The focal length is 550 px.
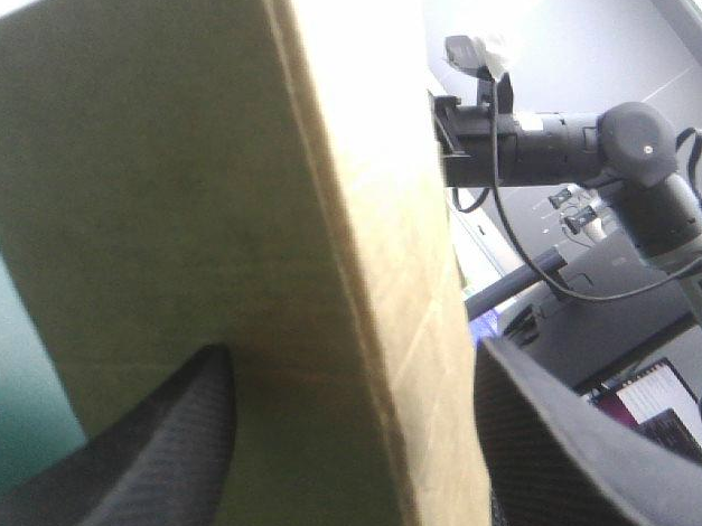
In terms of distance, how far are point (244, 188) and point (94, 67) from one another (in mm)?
35

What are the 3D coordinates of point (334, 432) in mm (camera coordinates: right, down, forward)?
(-4, 37, 122)

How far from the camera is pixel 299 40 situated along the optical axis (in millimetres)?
92

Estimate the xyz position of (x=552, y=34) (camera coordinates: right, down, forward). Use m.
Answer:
(0.800, -0.912, 2.180)

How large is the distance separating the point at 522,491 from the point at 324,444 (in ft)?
0.15

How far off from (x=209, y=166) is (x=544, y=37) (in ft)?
7.88

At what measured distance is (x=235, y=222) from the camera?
107mm

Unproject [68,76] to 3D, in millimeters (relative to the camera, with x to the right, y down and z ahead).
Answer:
(-53, -35, 103)

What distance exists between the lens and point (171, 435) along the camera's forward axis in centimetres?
8.6

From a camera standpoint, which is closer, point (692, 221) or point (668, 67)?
point (692, 221)

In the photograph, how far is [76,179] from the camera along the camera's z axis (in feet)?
0.37

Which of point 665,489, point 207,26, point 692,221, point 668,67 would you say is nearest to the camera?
point 665,489

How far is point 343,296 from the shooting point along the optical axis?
107 mm

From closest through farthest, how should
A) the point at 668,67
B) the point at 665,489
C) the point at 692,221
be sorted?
the point at 665,489 < the point at 692,221 < the point at 668,67

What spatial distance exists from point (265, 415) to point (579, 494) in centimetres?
7.2

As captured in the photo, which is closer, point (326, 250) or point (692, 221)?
point (326, 250)

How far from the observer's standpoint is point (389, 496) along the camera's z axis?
125mm

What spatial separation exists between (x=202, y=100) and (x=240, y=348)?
5.2 centimetres

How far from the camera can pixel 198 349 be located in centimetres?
12.3

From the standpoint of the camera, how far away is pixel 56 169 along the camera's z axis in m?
0.11

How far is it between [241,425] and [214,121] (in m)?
0.07

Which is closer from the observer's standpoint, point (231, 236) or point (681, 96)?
point (231, 236)

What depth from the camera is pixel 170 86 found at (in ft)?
0.32
